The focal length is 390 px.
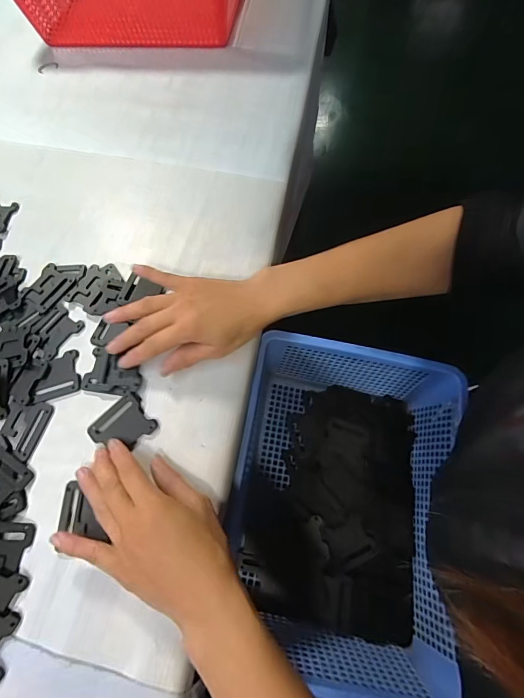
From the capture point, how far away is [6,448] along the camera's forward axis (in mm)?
352

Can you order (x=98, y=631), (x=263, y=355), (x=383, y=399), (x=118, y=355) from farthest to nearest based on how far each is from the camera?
(x=383, y=399) > (x=263, y=355) > (x=118, y=355) > (x=98, y=631)

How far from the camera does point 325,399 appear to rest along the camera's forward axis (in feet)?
1.72

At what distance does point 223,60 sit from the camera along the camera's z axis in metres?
0.55

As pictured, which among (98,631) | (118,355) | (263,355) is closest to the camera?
(98,631)

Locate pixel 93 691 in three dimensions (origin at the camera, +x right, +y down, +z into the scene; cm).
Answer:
(-11.9, 23.5, 30.2)

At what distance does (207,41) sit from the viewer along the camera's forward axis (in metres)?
0.55

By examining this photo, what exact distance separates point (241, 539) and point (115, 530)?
0.659 ft

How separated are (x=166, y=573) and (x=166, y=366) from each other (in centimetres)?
15.6

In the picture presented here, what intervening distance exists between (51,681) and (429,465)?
15.23 inches

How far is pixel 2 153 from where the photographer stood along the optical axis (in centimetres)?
49.1

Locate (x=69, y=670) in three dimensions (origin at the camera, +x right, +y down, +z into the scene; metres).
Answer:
(-0.138, 0.224, 0.305)

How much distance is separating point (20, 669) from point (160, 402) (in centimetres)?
20.5

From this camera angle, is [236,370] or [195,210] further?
[195,210]

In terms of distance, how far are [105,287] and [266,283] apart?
0.576ft

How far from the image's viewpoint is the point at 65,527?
0.33 m

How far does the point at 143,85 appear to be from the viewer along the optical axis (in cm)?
53.2

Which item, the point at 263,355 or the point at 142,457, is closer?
the point at 142,457

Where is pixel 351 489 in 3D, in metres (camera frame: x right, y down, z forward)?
(0.102, 0.157, 0.481)

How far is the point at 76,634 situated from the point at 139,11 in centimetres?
73.9

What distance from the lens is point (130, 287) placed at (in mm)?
399

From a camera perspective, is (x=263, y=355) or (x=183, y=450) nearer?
(x=183, y=450)

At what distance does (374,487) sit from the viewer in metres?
0.48
